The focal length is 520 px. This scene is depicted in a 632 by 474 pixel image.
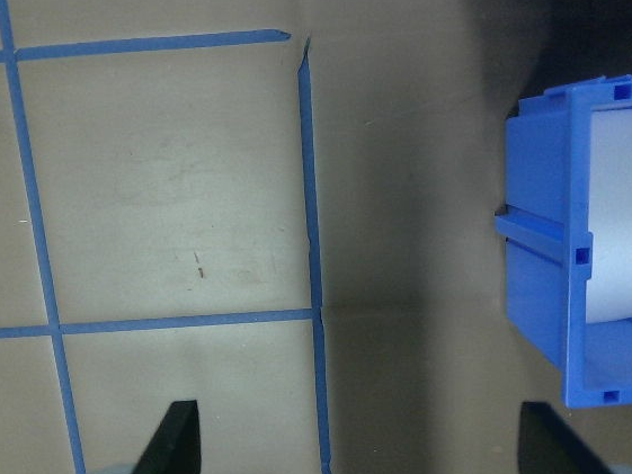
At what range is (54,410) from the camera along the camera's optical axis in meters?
0.477

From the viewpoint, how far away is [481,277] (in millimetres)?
460

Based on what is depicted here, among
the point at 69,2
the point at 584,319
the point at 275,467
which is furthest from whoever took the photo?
the point at 275,467

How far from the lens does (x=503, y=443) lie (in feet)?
1.597

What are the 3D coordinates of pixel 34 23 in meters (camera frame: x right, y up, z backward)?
(-0.229, 0.174, -0.421)

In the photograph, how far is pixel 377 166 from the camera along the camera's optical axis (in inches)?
17.45

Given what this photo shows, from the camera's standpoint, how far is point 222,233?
45.1 centimetres

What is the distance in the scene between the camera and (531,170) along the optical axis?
0.396m

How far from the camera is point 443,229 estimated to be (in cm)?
45.3

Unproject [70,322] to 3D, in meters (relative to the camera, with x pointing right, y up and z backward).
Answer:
(-0.221, -0.077, -0.464)

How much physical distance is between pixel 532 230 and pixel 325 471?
0.955 ft

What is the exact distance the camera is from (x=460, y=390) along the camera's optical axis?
47.8 cm

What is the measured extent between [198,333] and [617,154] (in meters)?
0.389

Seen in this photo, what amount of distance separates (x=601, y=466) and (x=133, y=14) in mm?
439

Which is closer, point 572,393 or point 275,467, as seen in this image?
point 572,393

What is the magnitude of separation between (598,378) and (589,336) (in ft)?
0.258
